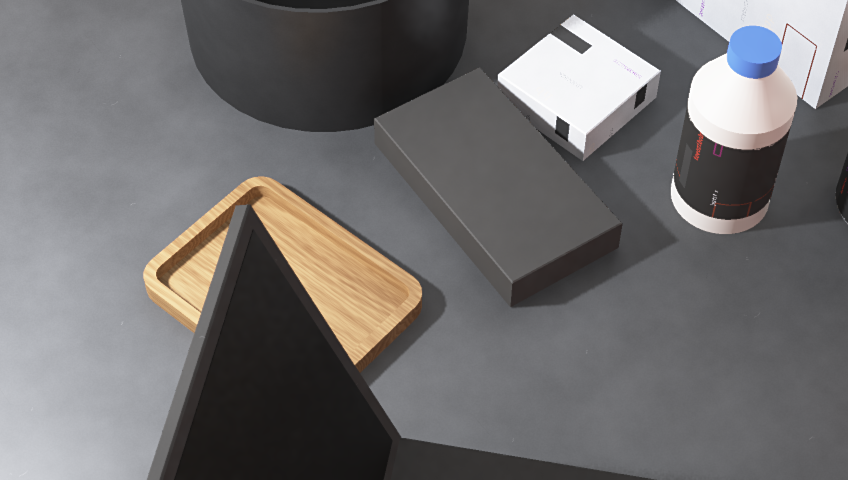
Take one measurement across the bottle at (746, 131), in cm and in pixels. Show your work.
Physical size ≈ 6.2 cm
Edges: (685, 115), (785, 142)
Apparent size = √((785 - 685)² + (142 - 115)²) = 104 px
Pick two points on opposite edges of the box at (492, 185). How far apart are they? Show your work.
Physical size ≈ 8.7 cm
Edges: (444, 226), (546, 141)
Apparent size = √((546 - 444)² + (226 - 141)²) = 133 px
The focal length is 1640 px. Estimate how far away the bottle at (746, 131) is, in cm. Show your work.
Distance = focal length × physical size / apparent size = 1640 × 6.2 / 104 = 97.8 cm
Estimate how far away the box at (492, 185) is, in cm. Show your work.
Distance = focal length × physical size / apparent size = 1640 × 8.7 / 133 = 107.3 cm
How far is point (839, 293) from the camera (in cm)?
101.2
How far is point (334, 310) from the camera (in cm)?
100.0
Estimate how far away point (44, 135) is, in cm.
108.7
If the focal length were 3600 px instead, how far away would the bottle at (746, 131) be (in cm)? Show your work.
Distance = focal length × physical size / apparent size = 3600 × 6.2 / 104 = 214.6 cm
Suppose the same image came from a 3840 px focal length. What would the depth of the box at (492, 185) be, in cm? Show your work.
Distance = focal length × physical size / apparent size = 3840 × 8.7 / 133 = 251.2 cm
